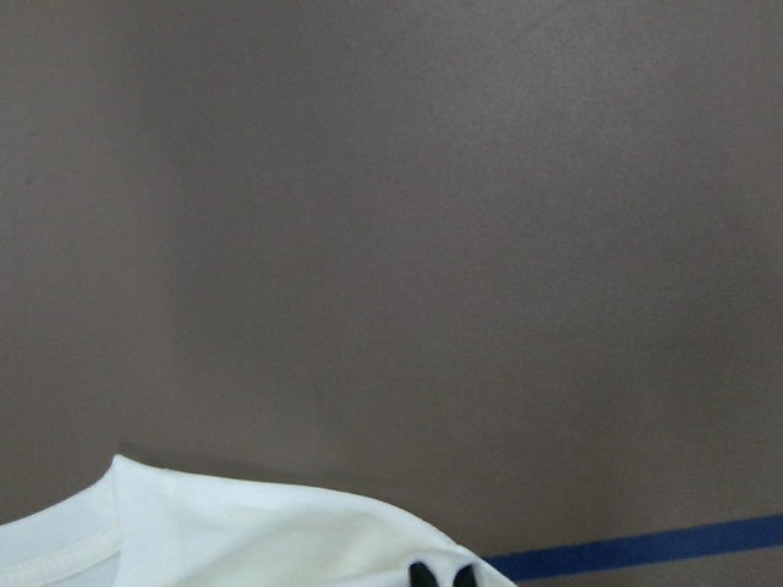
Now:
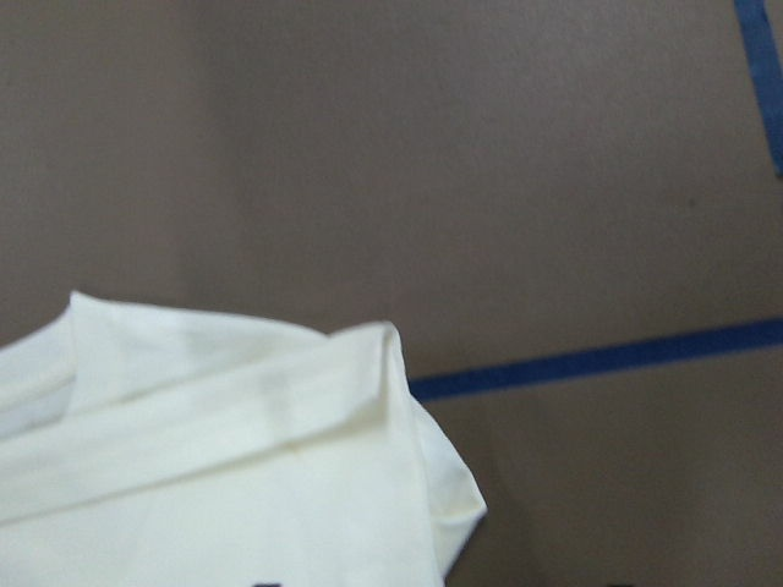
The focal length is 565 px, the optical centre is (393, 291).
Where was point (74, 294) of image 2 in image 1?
[116, 458]
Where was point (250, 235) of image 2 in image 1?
[332, 395]
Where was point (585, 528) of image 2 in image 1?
out of view
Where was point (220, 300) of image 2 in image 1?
[296, 471]
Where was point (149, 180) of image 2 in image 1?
[209, 325]
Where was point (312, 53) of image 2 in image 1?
[405, 189]
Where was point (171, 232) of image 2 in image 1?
[236, 388]
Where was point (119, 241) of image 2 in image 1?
[171, 395]
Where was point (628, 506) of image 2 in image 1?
out of view
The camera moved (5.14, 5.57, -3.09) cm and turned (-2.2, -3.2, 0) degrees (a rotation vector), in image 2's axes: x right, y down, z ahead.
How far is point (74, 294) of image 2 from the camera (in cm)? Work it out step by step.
Same point in image 1: (116, 458)
Lens distortion: small
With the camera's turn undone = (116, 458) rotated by (2.2, 3.2, 0) degrees = (157, 431)
Disparity in y = 431 - 294 = 137 px
Pixels from centre = 431 - 291 = 140 px
Depth = (focal length * move down - pixels from centre * move ahead) / disparity = (565 * 5.57 - 140 * (-3.09)) / 137 = (3147.05 - (-432.6)) / 137 = 3579.65 / 137 = 26.1 cm
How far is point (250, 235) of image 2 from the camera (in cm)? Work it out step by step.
Same point in image 1: (332, 395)
Lens distortion: small
With the camera's turn undone = (332, 395) rotated by (2.2, 3.2, 0) degrees = (364, 372)
Disparity in y = 372 - 235 = 137 px
Pixels from centre = 372 - 291 = 81 px
Depth = (focal length * move down - pixels from centre * move ahead) / disparity = (565 * 5.57 - 81 * (-3.09)) / 137 = (3147.05 - (-250.29)) / 137 = 3397.34 / 137 = 24.8 cm
